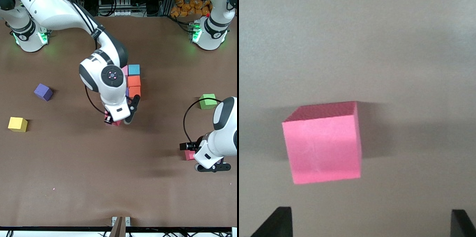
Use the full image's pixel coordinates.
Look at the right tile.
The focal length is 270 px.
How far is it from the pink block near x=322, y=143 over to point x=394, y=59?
11.1 centimetres
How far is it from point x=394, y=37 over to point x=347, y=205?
19.9 centimetres
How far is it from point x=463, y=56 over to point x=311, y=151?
17.8 centimetres
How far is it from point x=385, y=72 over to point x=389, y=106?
3.6 centimetres
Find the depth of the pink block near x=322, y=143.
23.8 centimetres
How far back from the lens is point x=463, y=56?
26.8 centimetres
